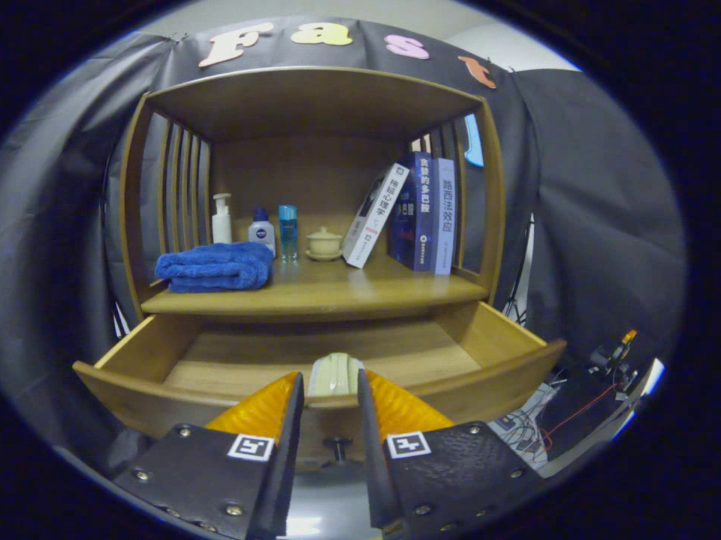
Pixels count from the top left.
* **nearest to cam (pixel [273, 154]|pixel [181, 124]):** pixel [181, 124]
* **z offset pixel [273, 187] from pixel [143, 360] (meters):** 0.365
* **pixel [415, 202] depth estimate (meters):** 0.438
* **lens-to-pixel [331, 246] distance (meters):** 0.524
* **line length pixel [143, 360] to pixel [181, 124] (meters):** 0.488
